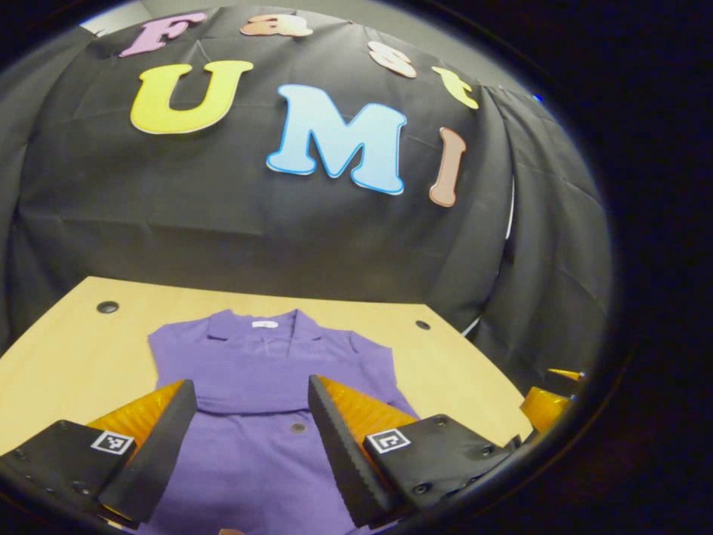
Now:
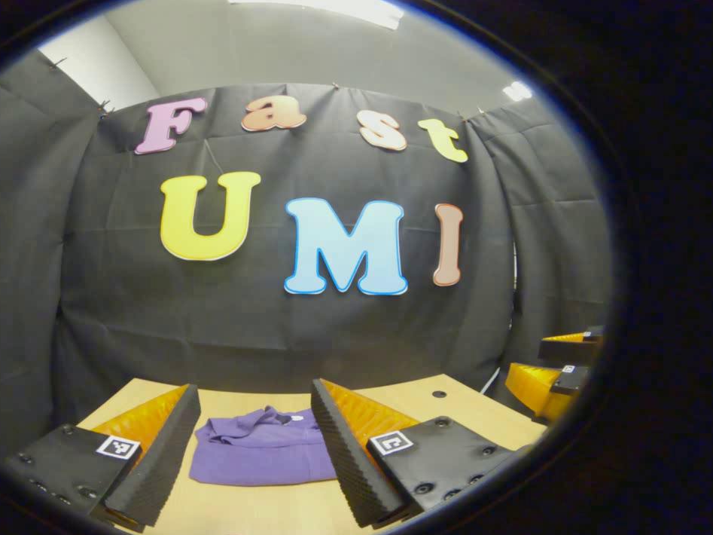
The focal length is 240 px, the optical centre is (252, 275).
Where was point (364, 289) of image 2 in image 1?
[357, 180]
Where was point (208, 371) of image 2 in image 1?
[170, 260]
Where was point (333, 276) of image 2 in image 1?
[324, 160]
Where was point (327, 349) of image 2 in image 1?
[307, 244]
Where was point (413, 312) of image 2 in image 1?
[403, 223]
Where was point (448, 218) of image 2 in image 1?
[451, 143]
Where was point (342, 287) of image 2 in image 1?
[334, 172]
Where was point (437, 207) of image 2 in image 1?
[442, 130]
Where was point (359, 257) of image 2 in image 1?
[355, 147]
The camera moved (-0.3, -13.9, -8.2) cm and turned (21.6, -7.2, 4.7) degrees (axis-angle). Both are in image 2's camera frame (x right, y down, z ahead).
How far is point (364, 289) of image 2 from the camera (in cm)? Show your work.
Same point in image 1: (357, 180)
Lens distortion: too large to triangulate
Estimated depth ~ 70.6 cm
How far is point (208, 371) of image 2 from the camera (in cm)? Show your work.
Same point in image 1: (170, 260)
Lens distortion: too large to triangulate
Estimated depth ~ 77.1 cm
